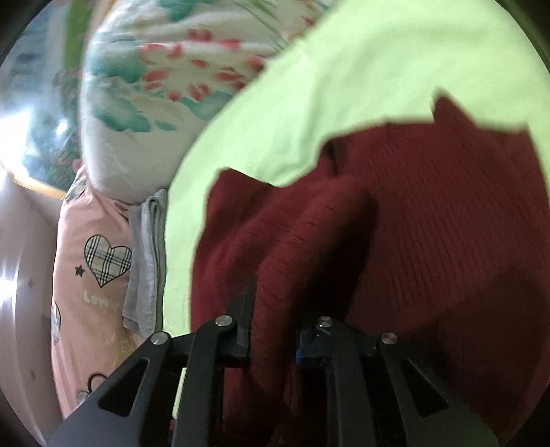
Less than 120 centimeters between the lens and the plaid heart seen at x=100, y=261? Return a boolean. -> True
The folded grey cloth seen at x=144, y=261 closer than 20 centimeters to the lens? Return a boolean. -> False
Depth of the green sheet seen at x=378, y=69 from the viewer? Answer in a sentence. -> The camera is separated from the green sheet seen at x=378, y=69 by 12.6 centimeters.
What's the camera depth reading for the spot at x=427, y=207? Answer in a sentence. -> The estimated depth of the spot at x=427, y=207 from the camera is 8.9 centimeters.
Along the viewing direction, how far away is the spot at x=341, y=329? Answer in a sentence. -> The photo places the spot at x=341, y=329 at a depth of 7.2 centimeters.
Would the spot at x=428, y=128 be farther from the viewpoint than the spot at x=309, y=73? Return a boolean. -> False
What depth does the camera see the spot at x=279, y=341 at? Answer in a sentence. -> In this image, the depth of the spot at x=279, y=341 is roughly 7.6 centimeters.
